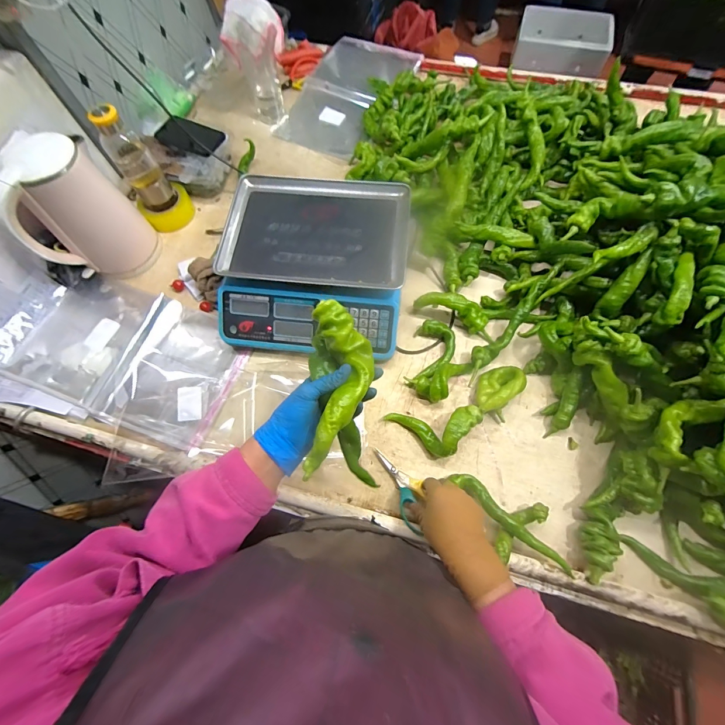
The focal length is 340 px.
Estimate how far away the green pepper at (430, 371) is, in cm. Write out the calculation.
Edges: (451, 313), (437, 401)
Real span ≈ 16.3 cm
Apparent span = √((451 − 437)² + (401 − 313)²) = 89 px
Distance = focal length × real span ÷ apparent span = 340 × 16.3 ÷ 89 = 62.3 cm
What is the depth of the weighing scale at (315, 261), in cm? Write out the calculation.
Edges: (212, 265), (406, 265)
Real span ≈ 37.4 cm
Apparent span = 406 − 212 = 194 px
Distance = focal length × real span ÷ apparent span = 340 × 37.4 ÷ 194 = 65.5 cm
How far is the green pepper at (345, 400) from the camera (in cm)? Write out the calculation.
Edges: (318, 302), (318, 469)
Real span ≈ 19.2 cm
Apparent span = 469 − 302 = 167 px
Distance = focal length × real span ÷ apparent span = 340 × 19.2 ÷ 167 = 39.1 cm
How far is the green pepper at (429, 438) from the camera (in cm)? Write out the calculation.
Edges: (383, 419), (480, 409)
Real span ≈ 16.2 cm
Apparent span = √((480 − 383)² + (419 − 409)²) = 98 px
Distance = focal length × real span ÷ apparent span = 340 × 16.2 ÷ 98 = 56.2 cm
